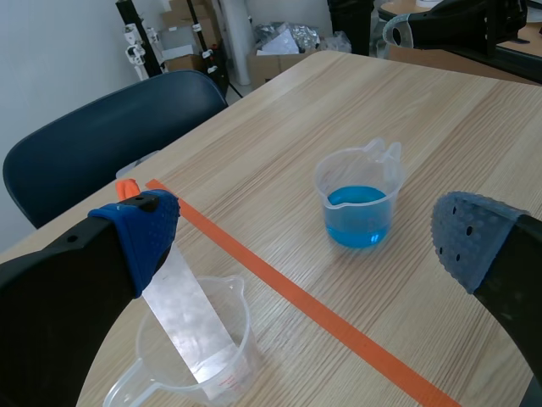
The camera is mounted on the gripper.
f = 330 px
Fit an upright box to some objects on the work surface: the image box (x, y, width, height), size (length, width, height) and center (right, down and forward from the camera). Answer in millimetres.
clear plastic measuring cup: [315, 138, 90, 110]; [99, 87, 82]; [106, -6, 383] mm

